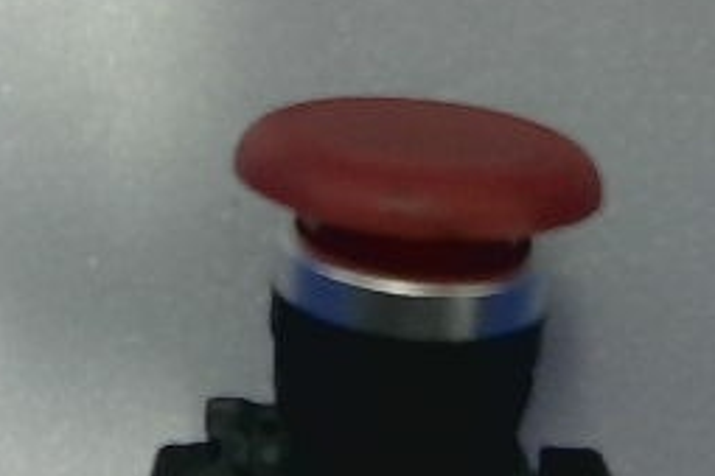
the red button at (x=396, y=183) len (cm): 4.0
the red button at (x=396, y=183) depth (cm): 13.9
